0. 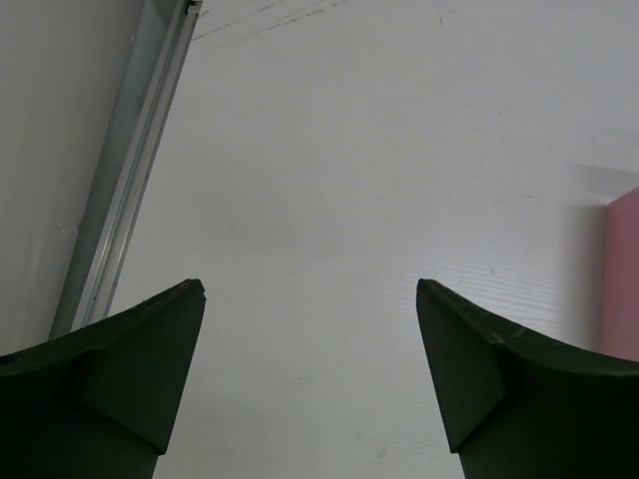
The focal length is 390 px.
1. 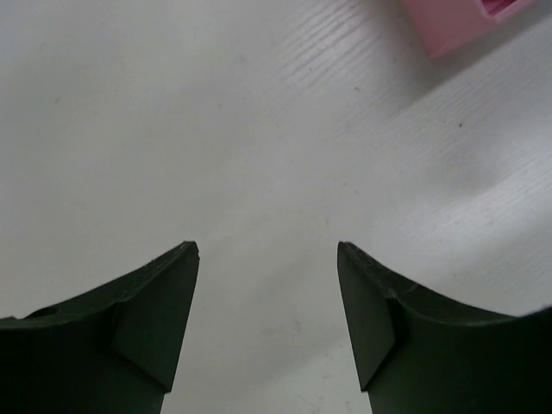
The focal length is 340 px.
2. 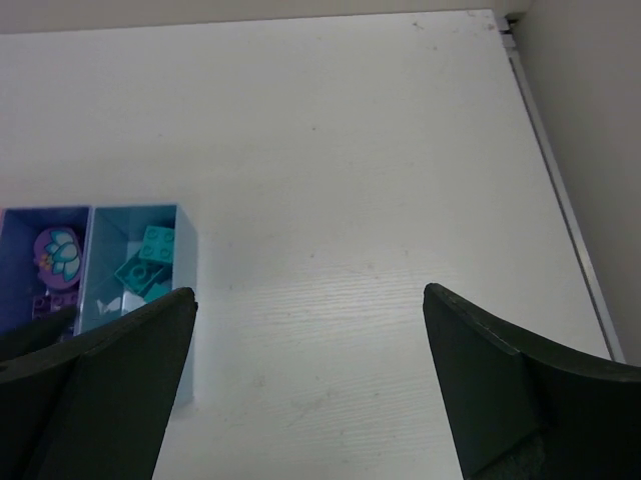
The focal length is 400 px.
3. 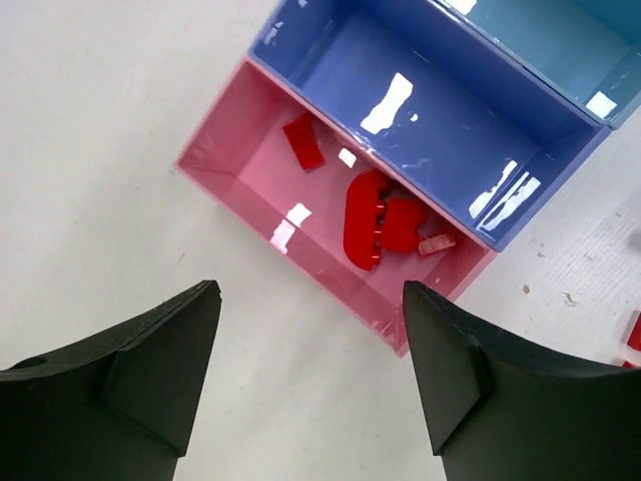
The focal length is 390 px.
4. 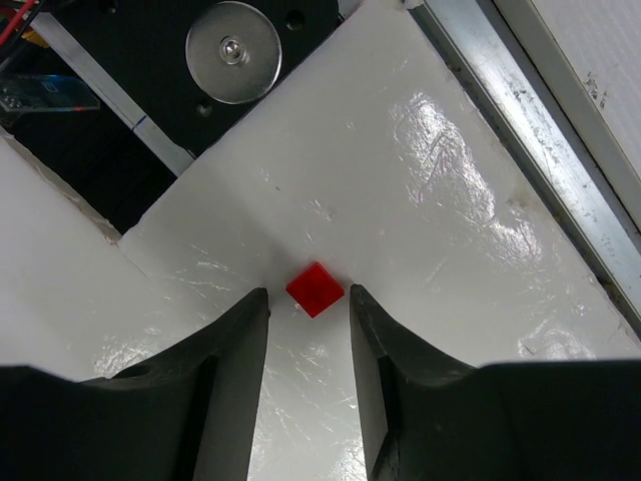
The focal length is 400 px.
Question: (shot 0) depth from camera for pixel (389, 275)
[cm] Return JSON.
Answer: {"estimate_cm": 38.4}

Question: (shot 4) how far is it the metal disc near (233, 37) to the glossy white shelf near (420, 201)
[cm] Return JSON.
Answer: {"estimate_cm": 8.4}

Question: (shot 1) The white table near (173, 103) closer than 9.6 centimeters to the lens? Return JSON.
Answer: {"estimate": false}

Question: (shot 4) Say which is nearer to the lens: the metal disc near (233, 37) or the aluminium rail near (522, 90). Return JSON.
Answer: {"estimate": "metal disc"}

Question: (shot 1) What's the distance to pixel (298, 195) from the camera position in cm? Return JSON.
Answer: {"estimate_cm": 24.0}

